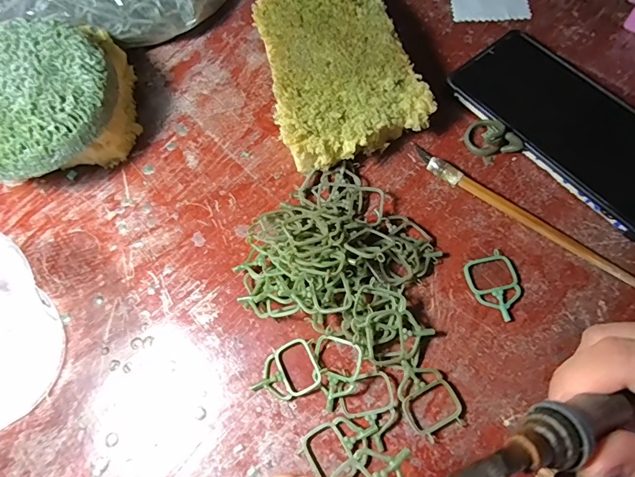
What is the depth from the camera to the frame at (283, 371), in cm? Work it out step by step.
Opposite edges: (251, 386), (319, 386)
Real size across the line of sight ≈ 3.7 cm
Size in the image = 319 - 251 = 68 px
Focal length ≈ 420 px
Distance from the camera = focal length · real size / size in the image = 420 · 3.7 / 68 = 22.9 cm
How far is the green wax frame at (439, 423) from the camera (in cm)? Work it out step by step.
Opposite edges: (409, 424), (458, 396)
Real size across the line of sight ≈ 3.0 cm
Size in the image = √((458 - 409)² + (424 - 396)²) = 56 px
Distance from the camera = focal length · real size / size in the image = 420 · 3.0 / 56 = 22.5 cm
